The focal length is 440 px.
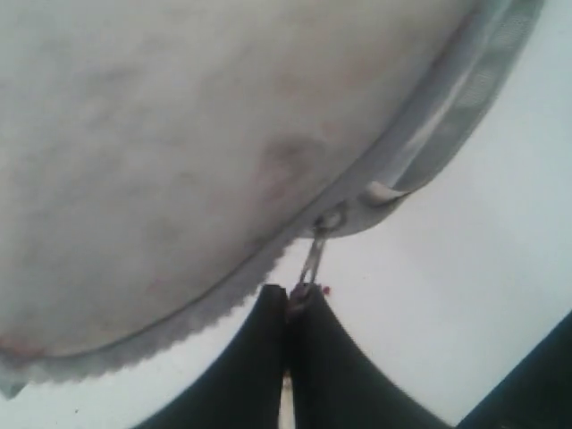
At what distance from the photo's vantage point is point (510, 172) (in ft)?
0.883

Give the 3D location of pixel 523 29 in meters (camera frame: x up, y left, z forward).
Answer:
(0.088, -0.127, 0.236)

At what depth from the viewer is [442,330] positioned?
0.946 ft

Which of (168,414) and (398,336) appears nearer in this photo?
(168,414)

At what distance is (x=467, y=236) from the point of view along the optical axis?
0.274m

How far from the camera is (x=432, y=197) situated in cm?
25.9

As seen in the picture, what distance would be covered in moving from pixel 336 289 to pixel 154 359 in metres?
0.107

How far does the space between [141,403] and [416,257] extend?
0.576 feet

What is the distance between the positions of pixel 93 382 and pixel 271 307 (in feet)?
0.575

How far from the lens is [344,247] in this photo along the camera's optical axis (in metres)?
0.252

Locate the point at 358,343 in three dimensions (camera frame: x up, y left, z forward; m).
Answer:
(-0.092, -0.046, 0.273)

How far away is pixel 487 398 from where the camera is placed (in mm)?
314

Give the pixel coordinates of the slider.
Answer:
(329,221)

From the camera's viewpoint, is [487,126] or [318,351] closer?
[318,351]

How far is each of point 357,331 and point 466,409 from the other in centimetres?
11.3

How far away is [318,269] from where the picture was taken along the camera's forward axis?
25.0cm

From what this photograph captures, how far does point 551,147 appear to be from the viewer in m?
0.273

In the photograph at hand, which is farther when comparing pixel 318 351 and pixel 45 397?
pixel 45 397
